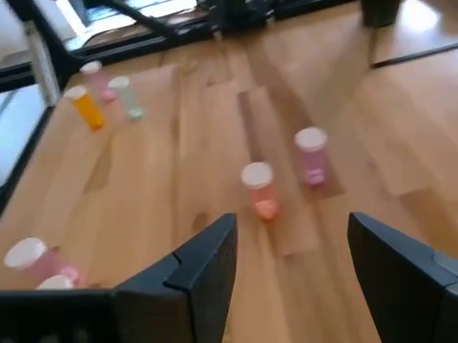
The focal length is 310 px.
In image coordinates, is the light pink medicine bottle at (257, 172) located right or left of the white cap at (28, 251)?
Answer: Right
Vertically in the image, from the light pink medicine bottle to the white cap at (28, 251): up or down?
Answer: Down
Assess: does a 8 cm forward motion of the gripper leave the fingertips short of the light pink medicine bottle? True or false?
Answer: True
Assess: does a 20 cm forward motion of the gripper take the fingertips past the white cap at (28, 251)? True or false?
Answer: True
